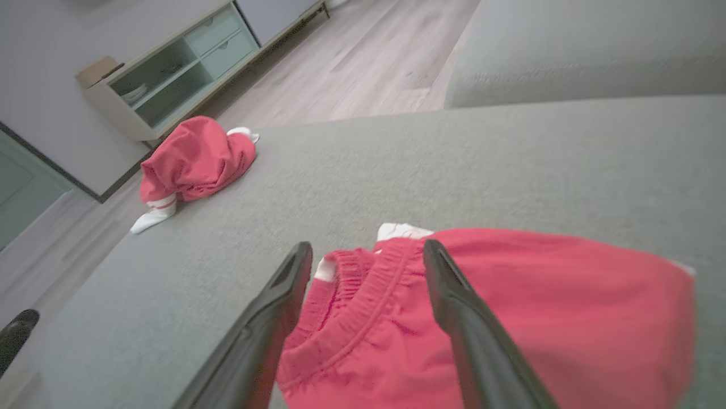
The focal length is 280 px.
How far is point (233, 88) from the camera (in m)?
2.244
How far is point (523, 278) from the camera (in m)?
0.124
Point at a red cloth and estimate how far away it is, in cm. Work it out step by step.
Location: (202, 158)
Edges: (166, 139), (217, 190)
Apparent span = sqrt((217 - 166)**2 + (190 - 139)**2) = 72 px
Physical span ~ 9.1 cm
Depth = focal length * physical span / apparent span = 280 * 9.1 / 72 = 35.4 cm
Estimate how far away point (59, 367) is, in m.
0.313
